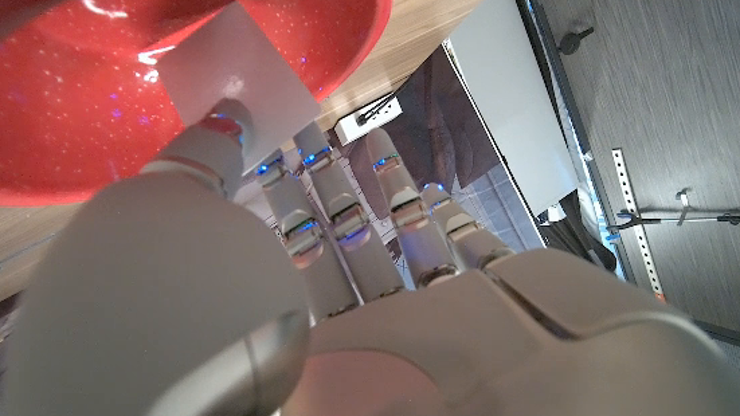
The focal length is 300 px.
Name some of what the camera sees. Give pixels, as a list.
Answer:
- white card [228, 71]

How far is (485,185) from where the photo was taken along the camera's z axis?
0.82 metres

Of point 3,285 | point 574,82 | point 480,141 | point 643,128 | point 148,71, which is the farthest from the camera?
point 574,82

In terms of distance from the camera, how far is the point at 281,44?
0.584 ft

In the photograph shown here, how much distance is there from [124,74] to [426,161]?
0.69m

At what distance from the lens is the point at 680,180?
142.3 centimetres

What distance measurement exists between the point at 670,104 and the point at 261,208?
1645mm

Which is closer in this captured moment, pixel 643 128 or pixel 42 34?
pixel 42 34

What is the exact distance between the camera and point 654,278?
174.6cm

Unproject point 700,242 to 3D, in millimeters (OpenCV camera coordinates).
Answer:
(1485, 145, 1470)

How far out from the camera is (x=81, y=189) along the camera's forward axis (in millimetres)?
131

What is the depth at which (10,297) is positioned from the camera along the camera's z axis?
0.53 meters

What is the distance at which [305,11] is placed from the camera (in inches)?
6.29

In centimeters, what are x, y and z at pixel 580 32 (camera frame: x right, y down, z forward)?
(96.2, -73.9, 147.3)

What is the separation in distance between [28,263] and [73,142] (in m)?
0.46

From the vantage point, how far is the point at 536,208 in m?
1.77

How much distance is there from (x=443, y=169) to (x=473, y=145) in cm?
9.7
